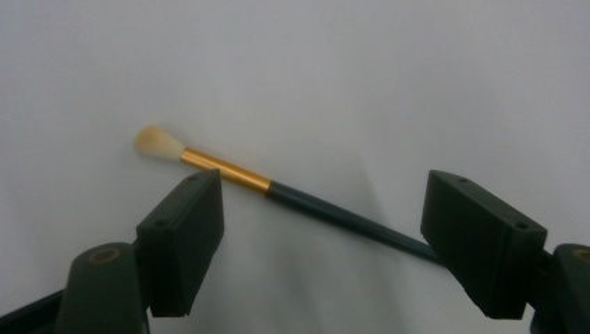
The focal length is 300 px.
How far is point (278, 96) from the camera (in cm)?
13.3
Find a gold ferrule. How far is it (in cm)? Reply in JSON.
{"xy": [194, 157], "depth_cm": 12.1}
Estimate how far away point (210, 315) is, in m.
0.12
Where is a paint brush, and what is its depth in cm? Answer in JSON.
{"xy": [156, 144], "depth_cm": 11.9}
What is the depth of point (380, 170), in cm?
13.5
